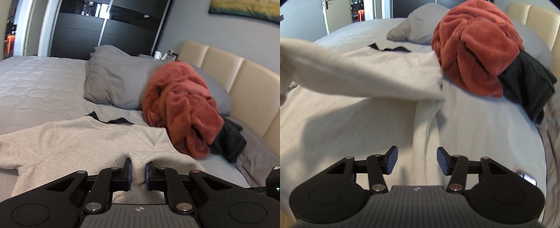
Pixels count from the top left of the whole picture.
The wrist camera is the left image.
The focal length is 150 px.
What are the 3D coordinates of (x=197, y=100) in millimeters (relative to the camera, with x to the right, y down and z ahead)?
(220, -54, 558)

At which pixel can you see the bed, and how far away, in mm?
(25,85), 662 mm

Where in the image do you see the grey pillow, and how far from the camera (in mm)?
[113, 83], 787 mm

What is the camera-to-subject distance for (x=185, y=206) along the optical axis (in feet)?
0.188

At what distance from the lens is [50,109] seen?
0.558 meters

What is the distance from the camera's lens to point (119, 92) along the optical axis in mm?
754

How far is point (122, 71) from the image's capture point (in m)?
0.863

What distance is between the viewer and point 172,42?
2098 mm

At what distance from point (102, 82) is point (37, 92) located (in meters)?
0.344

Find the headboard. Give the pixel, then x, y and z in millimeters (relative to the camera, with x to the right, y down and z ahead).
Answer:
(242, 85), at (795, -234, 1004)

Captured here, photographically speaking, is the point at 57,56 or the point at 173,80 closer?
the point at 173,80

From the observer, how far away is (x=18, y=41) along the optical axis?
2387mm

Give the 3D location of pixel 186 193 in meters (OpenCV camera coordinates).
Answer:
(0.023, 0.039, 0.068)

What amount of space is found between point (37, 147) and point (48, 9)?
7.848 ft

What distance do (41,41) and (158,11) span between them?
6.462 ft

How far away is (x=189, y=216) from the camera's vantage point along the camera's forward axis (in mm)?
50

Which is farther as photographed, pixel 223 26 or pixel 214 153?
pixel 223 26

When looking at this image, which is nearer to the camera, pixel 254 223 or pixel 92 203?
pixel 254 223

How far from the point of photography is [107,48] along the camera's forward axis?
1224 mm

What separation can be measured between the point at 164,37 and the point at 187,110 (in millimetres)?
2192
